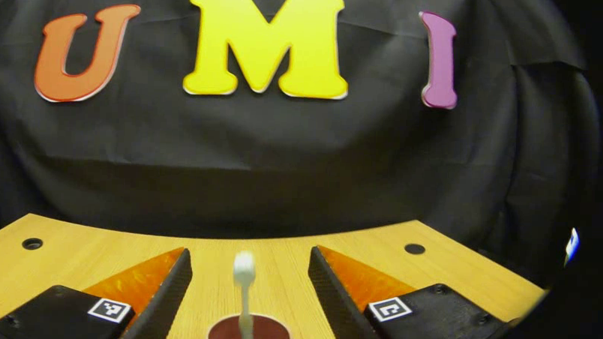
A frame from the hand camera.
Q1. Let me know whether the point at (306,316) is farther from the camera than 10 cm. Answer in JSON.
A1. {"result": true}

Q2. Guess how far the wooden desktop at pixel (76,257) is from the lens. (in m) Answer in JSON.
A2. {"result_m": 0.254}

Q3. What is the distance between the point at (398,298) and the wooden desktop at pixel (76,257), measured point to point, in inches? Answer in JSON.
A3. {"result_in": 18.8}

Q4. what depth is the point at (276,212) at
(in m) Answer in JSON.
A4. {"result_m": 0.503}

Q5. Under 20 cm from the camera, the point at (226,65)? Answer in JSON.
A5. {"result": false}

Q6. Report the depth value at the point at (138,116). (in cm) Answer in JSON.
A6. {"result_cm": 38.0}

